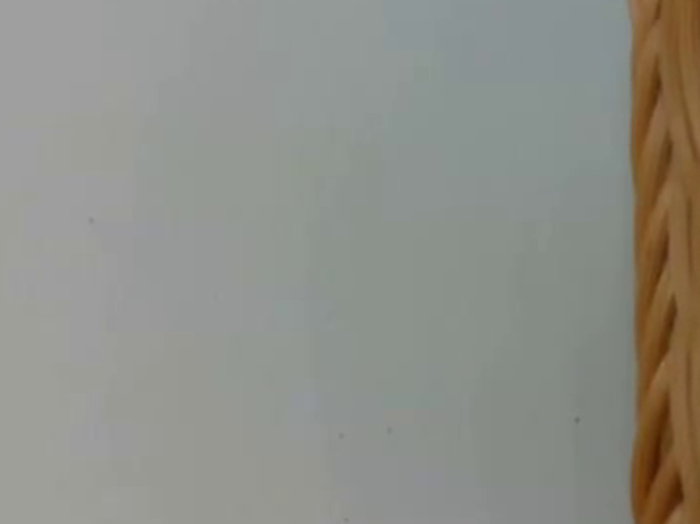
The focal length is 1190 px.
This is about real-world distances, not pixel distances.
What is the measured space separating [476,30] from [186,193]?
6.4 cm

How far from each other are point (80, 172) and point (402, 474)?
0.242 ft

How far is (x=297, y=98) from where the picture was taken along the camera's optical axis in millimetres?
210

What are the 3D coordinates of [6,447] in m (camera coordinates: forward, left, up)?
(0.188, 0.052, -0.029)

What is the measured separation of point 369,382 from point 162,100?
0.06 m

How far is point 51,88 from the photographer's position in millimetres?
195

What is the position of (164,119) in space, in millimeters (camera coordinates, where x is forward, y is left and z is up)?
(201, 30, 23)

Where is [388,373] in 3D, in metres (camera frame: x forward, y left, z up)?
(0.210, -0.007, -0.020)

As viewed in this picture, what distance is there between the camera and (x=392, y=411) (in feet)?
0.69

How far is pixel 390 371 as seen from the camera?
0.690 feet

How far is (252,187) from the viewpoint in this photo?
20.5cm

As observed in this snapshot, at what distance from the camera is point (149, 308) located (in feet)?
0.65

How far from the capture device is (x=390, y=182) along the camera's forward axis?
0.21m

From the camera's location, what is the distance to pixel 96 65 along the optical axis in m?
0.20

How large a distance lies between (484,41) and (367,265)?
0.162ft

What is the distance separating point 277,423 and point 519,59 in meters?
0.08

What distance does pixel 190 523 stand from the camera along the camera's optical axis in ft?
0.64

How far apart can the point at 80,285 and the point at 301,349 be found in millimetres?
37
